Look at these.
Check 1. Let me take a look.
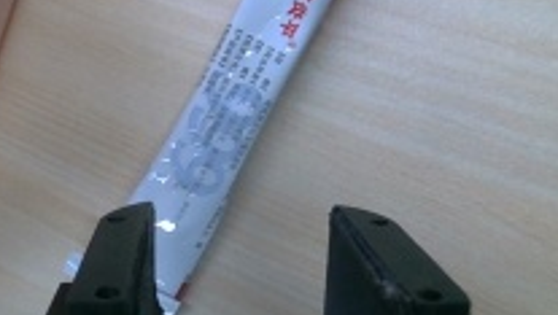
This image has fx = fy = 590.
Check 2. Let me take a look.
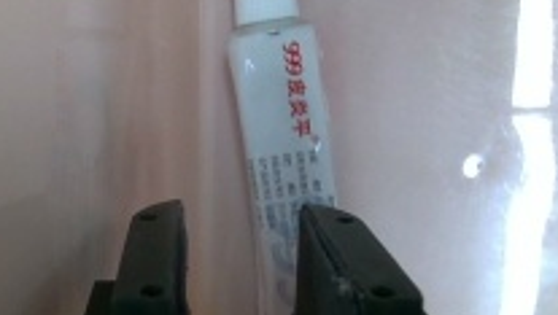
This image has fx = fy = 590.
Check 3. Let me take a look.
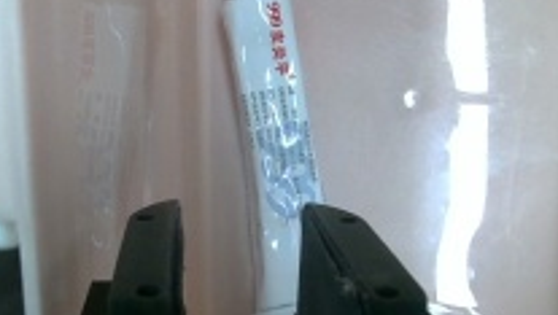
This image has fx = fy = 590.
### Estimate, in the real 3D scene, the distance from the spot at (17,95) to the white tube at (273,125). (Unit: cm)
About 11 cm

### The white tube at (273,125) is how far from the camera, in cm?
About 19 cm

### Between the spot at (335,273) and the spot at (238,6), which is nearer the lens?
The spot at (335,273)

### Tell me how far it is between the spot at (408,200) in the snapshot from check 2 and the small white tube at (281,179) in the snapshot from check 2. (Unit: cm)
About 4 cm

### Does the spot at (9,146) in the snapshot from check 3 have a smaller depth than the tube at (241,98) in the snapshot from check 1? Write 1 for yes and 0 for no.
1

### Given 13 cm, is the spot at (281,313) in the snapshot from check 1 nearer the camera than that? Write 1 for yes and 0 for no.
0

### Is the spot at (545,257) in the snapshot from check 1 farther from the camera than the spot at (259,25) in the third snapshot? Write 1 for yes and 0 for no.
0

